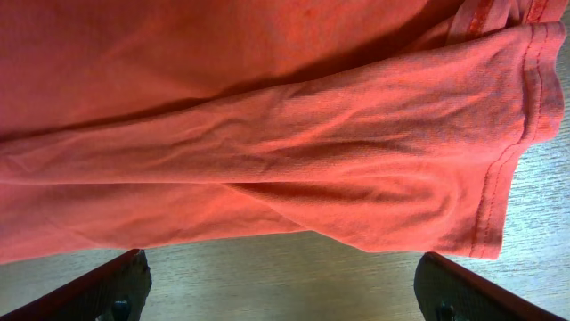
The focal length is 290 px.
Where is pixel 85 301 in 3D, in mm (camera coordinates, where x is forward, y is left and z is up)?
(65, 45, -32)

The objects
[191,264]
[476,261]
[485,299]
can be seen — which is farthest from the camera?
[191,264]

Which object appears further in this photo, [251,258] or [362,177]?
[251,258]

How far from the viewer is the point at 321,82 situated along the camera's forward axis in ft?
0.582

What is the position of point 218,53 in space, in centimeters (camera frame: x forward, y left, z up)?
(18.1, 4.0, 6.6)

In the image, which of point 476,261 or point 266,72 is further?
point 476,261

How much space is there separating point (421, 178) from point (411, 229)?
0.040 m

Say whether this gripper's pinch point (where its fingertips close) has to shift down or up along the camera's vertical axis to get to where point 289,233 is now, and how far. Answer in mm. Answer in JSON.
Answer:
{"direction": "down", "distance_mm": 22}

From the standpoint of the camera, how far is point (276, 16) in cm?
16.8

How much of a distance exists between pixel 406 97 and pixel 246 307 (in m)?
0.218

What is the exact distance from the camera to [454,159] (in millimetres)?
179

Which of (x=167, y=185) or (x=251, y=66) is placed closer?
(x=251, y=66)

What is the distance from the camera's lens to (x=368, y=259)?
0.724ft

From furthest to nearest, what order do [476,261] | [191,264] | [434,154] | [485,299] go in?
1. [191,264]
2. [476,261]
3. [434,154]
4. [485,299]

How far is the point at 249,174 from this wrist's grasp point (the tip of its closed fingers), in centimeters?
11.2

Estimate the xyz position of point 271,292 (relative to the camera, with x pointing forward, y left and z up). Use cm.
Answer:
(24.7, 1.0, -11.4)

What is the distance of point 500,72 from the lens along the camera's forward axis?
0.161 m

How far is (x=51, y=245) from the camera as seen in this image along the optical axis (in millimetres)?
260

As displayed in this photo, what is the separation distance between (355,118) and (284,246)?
0.114 metres

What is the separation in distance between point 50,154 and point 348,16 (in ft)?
0.792

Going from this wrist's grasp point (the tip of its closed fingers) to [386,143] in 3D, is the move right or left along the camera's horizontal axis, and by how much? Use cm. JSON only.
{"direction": "right", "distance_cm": 6.7}

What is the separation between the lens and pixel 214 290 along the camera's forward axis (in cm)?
25.5

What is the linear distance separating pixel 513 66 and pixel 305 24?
119mm

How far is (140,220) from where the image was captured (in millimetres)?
237

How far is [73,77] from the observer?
199 mm

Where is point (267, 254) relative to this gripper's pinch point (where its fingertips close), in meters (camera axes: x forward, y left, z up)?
(0.138, 0.012, -0.042)

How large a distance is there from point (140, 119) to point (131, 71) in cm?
3.3
